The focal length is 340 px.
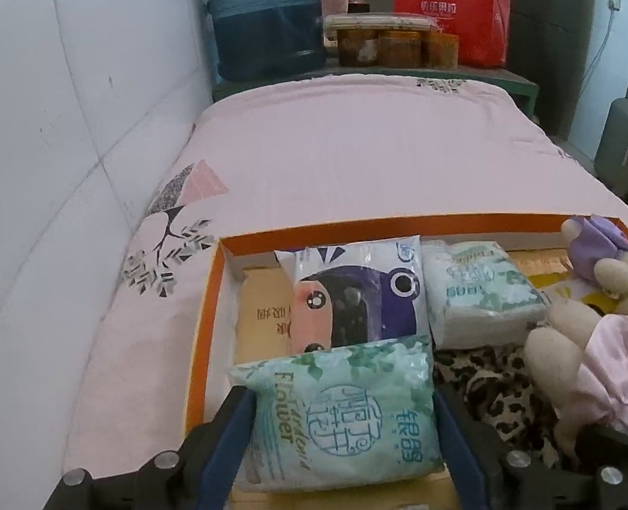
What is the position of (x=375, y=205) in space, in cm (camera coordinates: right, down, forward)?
(4.8, -3.9, 26.5)

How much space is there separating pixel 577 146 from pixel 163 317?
2.393 m

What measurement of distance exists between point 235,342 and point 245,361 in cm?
1.4

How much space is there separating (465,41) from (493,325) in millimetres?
933

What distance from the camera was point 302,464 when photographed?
0.095 metres

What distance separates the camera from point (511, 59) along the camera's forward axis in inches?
54.30

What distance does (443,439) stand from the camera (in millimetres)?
89

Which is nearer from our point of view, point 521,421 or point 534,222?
point 521,421

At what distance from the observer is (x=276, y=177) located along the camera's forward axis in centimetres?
31.6

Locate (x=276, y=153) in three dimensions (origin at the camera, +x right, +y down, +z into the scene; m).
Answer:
(-0.041, -0.112, 0.360)

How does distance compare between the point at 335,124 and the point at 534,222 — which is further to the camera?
the point at 335,124

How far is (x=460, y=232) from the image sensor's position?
199mm

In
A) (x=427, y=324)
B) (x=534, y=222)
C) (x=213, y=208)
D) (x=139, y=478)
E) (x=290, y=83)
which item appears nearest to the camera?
(x=139, y=478)

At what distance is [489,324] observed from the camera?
4.81 inches

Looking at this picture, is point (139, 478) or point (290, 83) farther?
point (290, 83)

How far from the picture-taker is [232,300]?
19.2 cm

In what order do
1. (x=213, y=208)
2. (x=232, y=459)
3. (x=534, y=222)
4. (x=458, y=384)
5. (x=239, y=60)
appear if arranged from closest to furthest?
(x=232, y=459) < (x=458, y=384) < (x=534, y=222) < (x=213, y=208) < (x=239, y=60)

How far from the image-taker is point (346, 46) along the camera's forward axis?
699 millimetres

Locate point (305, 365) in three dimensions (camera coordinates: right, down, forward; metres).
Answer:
(-0.003, 0.038, 0.113)

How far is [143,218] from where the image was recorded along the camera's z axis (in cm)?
33.6

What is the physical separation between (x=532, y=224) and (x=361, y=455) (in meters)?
0.187

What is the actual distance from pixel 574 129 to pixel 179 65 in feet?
7.418

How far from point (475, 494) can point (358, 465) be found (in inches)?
1.64
